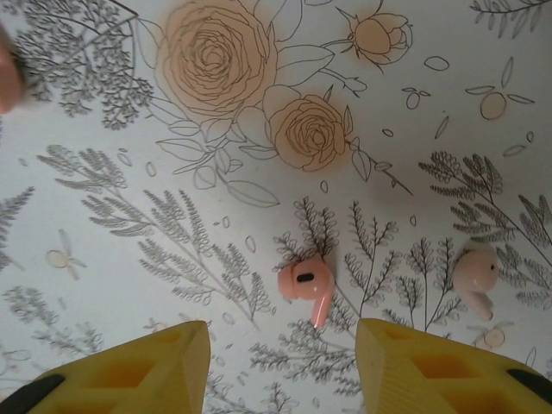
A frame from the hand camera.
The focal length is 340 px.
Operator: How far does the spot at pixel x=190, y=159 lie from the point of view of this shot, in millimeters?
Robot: The spot at pixel x=190, y=159 sits about 125 mm away.
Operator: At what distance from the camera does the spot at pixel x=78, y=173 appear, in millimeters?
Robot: Its depth is about 128 mm.
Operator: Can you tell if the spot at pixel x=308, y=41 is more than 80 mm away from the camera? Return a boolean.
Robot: true
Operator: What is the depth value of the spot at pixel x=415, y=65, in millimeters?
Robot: Close to 114 mm.
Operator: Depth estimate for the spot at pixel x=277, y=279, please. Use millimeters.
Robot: The depth is 140 mm.
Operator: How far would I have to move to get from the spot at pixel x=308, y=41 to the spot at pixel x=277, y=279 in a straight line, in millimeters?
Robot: About 91 mm apart.
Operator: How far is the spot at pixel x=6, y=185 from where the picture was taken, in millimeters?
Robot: The spot at pixel x=6, y=185 sits about 130 mm away.
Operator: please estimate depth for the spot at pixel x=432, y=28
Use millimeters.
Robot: It's roughly 111 mm from the lens.
